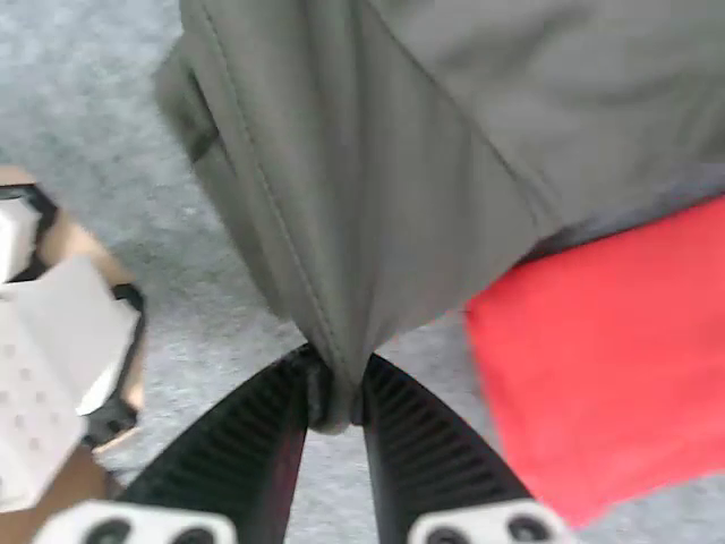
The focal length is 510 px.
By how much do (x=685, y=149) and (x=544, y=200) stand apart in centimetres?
5.3

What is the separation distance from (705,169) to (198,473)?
21.4 centimetres

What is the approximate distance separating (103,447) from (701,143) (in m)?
0.30

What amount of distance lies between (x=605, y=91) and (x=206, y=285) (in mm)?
174

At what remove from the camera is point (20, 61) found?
18.4 cm

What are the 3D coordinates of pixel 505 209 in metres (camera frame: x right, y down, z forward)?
(0.050, -0.024, 0.191)

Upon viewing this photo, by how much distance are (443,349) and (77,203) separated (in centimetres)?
16.8

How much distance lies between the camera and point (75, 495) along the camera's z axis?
0.25 meters

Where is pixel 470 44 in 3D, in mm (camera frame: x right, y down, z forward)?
(33, -77, 174)

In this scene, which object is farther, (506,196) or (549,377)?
(549,377)

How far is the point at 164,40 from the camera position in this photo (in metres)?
0.18

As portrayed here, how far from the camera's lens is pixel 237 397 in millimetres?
106

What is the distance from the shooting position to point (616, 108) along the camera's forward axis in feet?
0.60

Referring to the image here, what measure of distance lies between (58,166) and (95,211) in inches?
0.84

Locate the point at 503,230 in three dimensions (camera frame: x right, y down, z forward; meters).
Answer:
(0.049, -0.016, 0.191)

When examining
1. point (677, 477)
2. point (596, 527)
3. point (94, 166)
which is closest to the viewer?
point (94, 166)

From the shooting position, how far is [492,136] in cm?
18.7

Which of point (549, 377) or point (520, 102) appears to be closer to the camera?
point (520, 102)

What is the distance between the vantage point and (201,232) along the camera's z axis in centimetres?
21.3

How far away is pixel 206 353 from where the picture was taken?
0.24 metres

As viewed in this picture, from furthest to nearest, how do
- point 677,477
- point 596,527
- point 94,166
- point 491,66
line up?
point 596,527, point 677,477, point 94,166, point 491,66

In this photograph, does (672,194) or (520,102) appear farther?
(672,194)

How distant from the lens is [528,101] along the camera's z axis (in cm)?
18.2
